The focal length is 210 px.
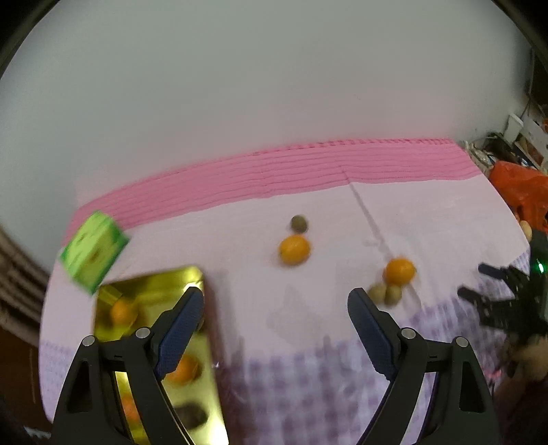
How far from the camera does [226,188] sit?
379mm

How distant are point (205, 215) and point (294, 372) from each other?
27.0cm

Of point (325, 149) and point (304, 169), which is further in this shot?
point (325, 149)

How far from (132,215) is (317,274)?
37.2cm

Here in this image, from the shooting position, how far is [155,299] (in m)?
0.25

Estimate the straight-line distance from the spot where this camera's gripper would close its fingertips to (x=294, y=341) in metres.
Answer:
0.12

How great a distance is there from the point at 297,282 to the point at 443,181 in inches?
16.23

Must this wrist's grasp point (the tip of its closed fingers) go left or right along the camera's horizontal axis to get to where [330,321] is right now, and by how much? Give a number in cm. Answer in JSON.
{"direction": "right", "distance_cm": 6.5}

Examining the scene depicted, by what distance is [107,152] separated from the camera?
1.122 ft

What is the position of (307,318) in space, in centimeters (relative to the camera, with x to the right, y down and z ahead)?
(3.7, 10.1, 22.9)

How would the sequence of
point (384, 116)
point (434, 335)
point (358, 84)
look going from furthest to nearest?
point (384, 116) → point (358, 84) → point (434, 335)

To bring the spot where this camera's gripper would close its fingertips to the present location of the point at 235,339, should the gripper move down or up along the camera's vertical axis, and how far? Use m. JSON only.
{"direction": "down", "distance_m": 0.090}

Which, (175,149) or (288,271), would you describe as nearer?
(288,271)

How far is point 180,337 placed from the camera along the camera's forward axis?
7.8cm

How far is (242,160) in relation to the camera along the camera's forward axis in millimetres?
428

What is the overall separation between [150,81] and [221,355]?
456 mm

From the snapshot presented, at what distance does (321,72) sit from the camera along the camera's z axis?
0.32 m

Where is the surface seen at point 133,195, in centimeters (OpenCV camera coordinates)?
(-32.7, -8.3, 40.3)

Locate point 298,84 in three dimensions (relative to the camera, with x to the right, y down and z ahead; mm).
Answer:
(46, -286, 336)

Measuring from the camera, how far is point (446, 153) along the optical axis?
411mm

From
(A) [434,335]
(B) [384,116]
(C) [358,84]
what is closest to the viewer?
(A) [434,335]

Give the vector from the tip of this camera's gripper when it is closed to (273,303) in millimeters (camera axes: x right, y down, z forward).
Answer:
(-1, 52, 113)

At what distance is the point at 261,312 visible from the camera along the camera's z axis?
9.38 inches

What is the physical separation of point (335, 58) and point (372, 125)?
0.627 feet

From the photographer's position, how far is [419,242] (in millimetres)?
274

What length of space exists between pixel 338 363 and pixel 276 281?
0.13 metres

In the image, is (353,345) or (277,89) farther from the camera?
(277,89)
